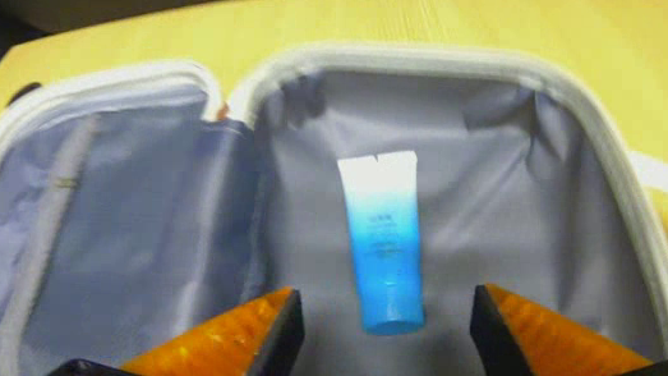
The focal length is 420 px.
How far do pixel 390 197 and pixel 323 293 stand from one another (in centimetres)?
7.2

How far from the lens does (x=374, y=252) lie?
0.210 m

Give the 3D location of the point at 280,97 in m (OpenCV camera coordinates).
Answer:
(-0.034, -0.063, 0.249)

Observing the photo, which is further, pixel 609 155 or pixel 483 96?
pixel 483 96

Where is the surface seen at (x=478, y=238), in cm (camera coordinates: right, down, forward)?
(8.3, 3.5, 22.7)

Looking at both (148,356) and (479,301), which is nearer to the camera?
(148,356)

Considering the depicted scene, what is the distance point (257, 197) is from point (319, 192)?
0.156ft

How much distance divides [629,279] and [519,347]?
0.108 meters

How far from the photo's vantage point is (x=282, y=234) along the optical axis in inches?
9.08

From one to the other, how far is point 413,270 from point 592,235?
99mm

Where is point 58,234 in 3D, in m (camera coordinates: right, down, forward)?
(-0.171, 0.040, 0.210)

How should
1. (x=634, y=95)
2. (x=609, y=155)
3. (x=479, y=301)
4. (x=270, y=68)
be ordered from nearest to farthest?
(x=479, y=301) → (x=609, y=155) → (x=270, y=68) → (x=634, y=95)

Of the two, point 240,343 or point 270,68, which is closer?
point 240,343

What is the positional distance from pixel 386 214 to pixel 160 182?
0.130 m

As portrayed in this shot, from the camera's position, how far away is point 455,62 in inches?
9.04

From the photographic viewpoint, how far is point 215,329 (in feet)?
0.402

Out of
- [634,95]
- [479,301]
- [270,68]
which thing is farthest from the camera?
[634,95]

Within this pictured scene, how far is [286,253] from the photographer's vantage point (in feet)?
0.740

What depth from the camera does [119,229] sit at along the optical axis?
0.207 metres

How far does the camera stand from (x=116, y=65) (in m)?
0.381

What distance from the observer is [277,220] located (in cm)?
23.2

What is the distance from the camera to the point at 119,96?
0.845 ft

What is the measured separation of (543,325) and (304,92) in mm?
208
